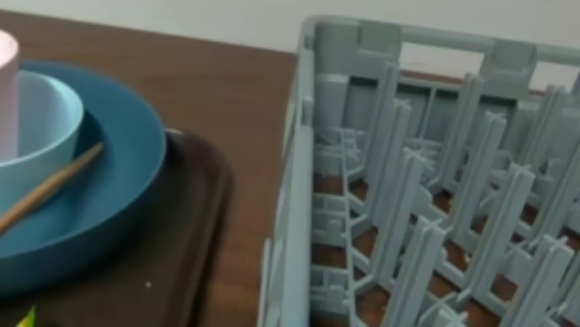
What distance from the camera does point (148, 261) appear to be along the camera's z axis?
338mm

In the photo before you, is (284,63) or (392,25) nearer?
(392,25)

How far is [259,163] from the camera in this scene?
440mm

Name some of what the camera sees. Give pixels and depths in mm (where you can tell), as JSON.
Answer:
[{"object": "dark-blue plate", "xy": [123, 161], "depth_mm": 380}, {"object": "dishwasher rack", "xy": [511, 201], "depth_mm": 304}, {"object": "light-blue saucer", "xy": [29, 152]}]

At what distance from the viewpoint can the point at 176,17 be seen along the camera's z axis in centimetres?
59.9

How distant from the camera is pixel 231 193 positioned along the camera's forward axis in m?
0.41

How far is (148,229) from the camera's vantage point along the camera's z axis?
36.0cm

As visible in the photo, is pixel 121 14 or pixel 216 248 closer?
pixel 216 248

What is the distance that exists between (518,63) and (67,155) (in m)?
0.31

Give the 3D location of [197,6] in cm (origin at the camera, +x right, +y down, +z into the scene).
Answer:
(-9.1, -15.4, 59.1)

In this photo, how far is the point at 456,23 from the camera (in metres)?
0.58

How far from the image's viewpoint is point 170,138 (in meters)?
0.44

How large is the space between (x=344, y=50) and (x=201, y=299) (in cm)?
20.4

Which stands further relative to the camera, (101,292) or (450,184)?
(450,184)

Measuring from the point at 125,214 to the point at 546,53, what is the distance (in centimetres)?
30.2

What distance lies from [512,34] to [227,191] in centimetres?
33.9

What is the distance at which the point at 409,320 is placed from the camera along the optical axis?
276 mm

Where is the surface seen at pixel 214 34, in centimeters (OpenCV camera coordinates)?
(-7.6, -12.9, 60.6)
